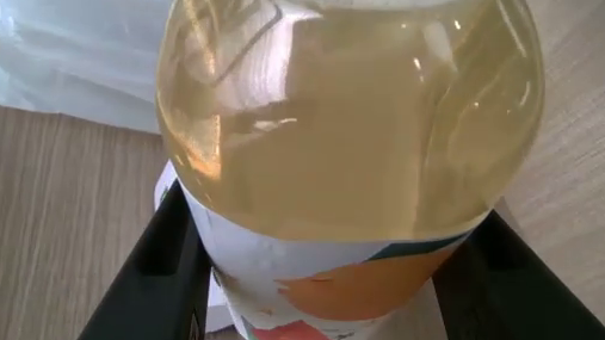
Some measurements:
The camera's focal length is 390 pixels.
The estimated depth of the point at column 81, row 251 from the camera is 196 millimeters.
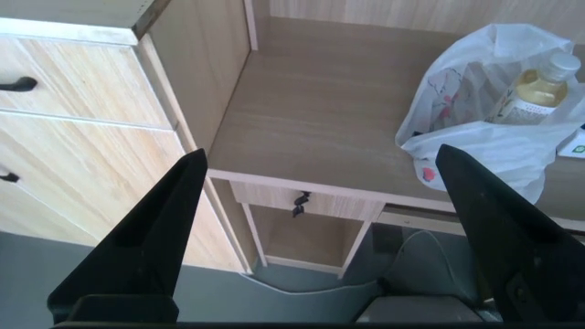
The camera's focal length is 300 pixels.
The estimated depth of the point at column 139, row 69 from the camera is 330 millimeters.
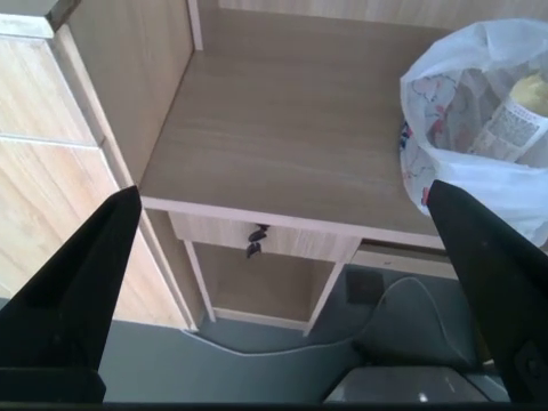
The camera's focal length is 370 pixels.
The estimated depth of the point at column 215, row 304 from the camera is 1029 millimeters.
